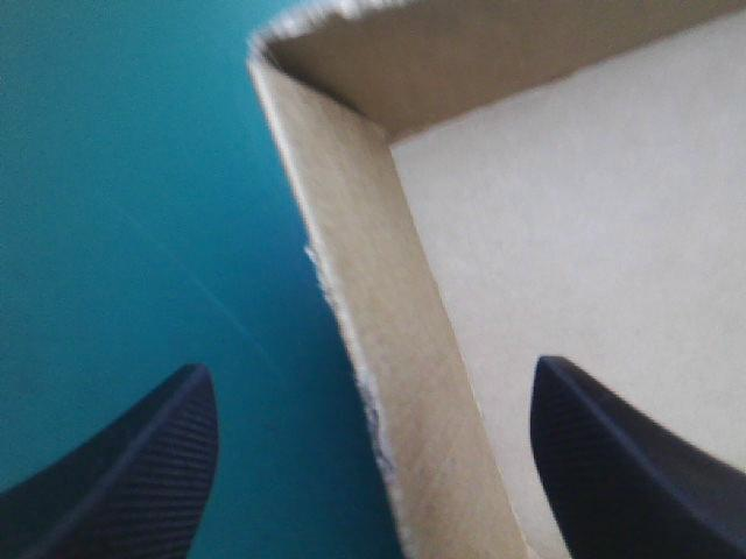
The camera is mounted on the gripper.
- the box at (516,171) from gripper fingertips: 5 inches
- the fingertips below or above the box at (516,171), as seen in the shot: below
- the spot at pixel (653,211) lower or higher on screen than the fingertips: higher
